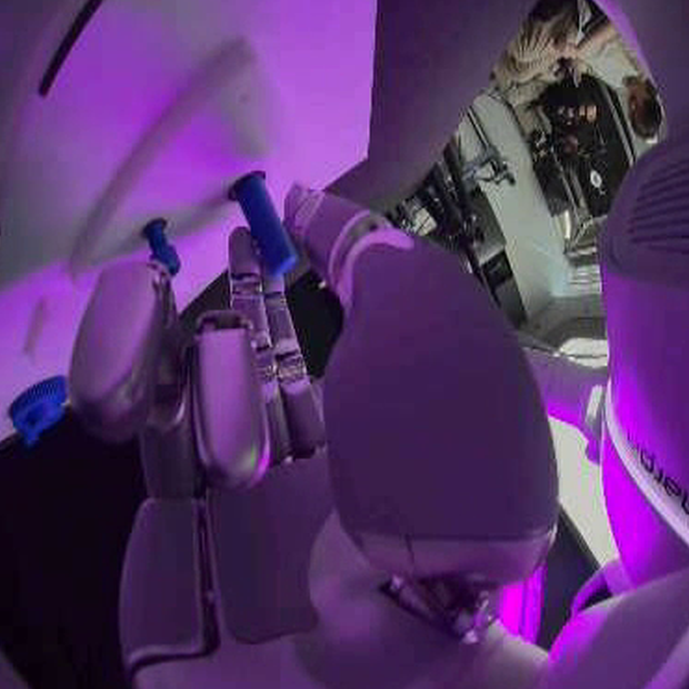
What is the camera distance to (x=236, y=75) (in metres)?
0.057

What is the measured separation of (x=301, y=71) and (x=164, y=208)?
7.4 centimetres

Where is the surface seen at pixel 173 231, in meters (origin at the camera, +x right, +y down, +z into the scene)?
(-0.086, -0.044, 0.102)

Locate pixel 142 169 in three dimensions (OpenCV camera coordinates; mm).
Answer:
(-69, -46, 59)

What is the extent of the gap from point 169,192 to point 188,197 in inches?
0.49

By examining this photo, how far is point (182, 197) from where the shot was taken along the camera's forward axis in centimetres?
8.7

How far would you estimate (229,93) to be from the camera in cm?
6.1

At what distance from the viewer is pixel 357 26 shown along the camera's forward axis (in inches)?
2.62

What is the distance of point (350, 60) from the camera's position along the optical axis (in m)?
0.082

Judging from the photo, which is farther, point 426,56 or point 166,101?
point 426,56

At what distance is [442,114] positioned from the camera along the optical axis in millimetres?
209

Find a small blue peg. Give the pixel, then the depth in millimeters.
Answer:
(262, 221), 109 millimeters

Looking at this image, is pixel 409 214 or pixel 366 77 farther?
pixel 409 214

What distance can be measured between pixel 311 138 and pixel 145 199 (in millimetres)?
92

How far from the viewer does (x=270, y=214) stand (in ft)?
0.359

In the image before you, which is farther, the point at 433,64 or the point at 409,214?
the point at 409,214

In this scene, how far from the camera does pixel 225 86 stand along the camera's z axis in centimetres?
5.8

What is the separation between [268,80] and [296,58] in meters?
0.013
